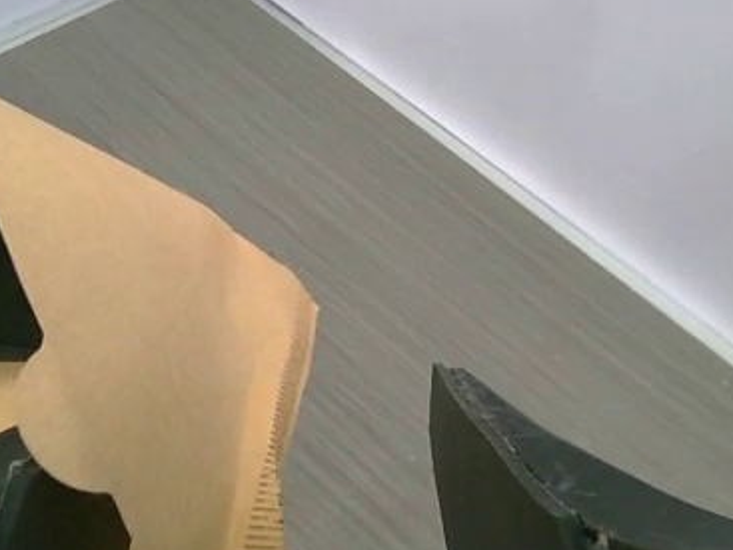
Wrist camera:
[request] Camera distance of the point at (404, 47), in inches? Just the number.
[reply] 29.7
[request] Please tell me the depth of the point at (446, 345) as seen from the camera. [inches] Just the number.
[reply] 24.5
[request] If I'm looking through this camera, how far away is the point at (50, 3), in inches? Just the number.
[reply] 30.4
[request] Which is closer to the camera if you compare the point at (240, 17) and the point at (48, 105)?
[reply] point at (48, 105)
[request] What distance is the point at (188, 363) from the camera at, in inches? Just the number.
[reply] 5.4
[request] distance from camera to the point at (320, 85), in inches? Just the number.
[reply] 30.0
[request] Length of the straight line joining the point at (404, 47) and the point at (50, 3), in inches? Just the number.
[reply] 14.2
